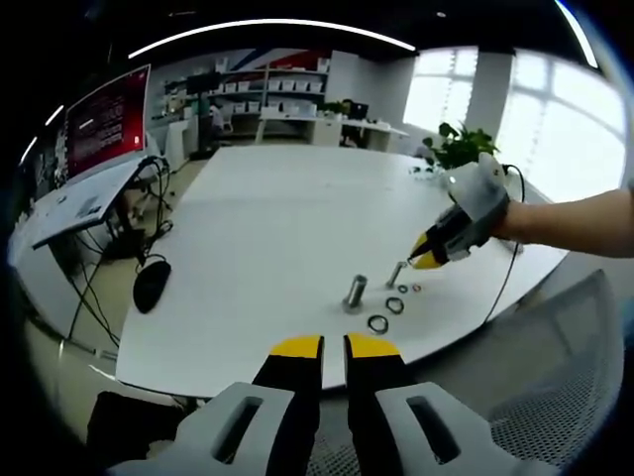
Between the black mouse at (151,283) and pixel (207,351), the one that comes first in depth is pixel (207,351).
The small stud at (396,273) lies at roughly thirty-seven centimetres from the camera.
The depth of pixel (320,191) is sixty-six centimetres.
The distance separating the black mouse at (151,283) and the small stud at (396,273) is roughly forty-five centimetres.
The direct distance between pixel (320,191) and pixel (230,286) works out to forty-three centimetres.
The distance from the camera to pixel (339,343) is twenty-eight centimetres.
Relative to the camera, pixel (306,197) sits at a depth of sixty-one centimetres.
Comparing how far pixel (471,136) and pixel (161,311) are from the camera, the farther is pixel (471,136).
